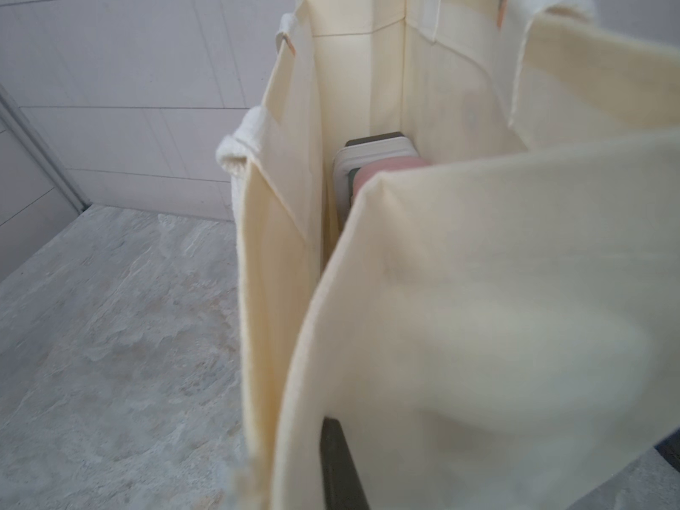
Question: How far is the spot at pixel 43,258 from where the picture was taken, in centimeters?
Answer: Roughly 53.6 cm from the viewpoint.

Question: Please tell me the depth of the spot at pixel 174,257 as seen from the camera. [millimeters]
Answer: Close to 513 mm.

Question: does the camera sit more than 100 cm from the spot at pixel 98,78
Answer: No

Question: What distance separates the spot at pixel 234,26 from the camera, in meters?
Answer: That's 0.346 m.

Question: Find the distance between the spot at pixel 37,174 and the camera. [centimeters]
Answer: It's about 57.9 cm away.

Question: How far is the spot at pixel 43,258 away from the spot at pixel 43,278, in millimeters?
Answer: Best guess: 64 mm.

